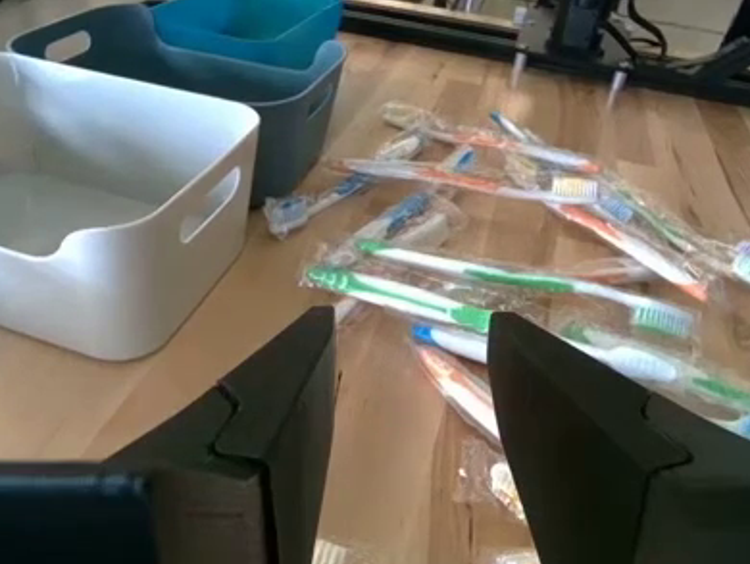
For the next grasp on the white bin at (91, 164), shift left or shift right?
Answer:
left
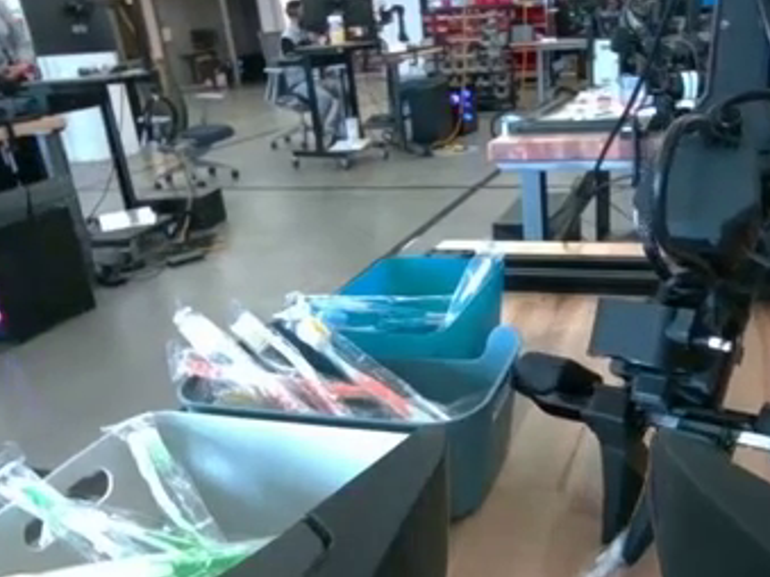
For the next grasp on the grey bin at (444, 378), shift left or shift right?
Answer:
left
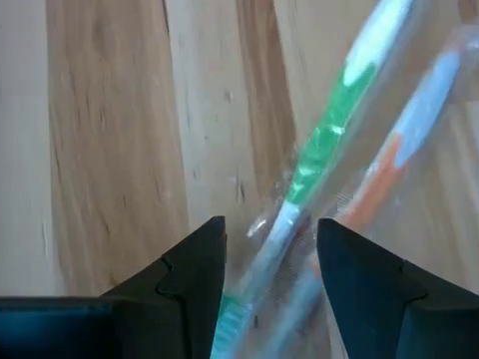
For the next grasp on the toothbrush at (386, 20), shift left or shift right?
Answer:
right
